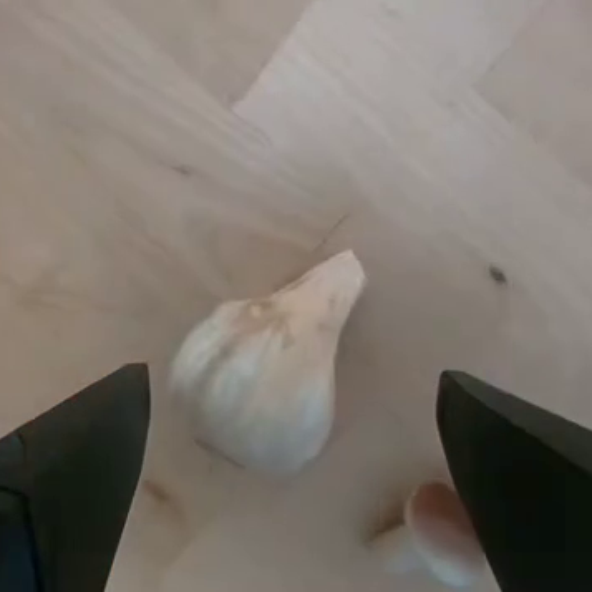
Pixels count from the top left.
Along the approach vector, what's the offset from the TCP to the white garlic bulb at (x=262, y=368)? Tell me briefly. The axial distance from the jaws to the white garlic bulb at (x=262, y=368) is 26 millimeters.
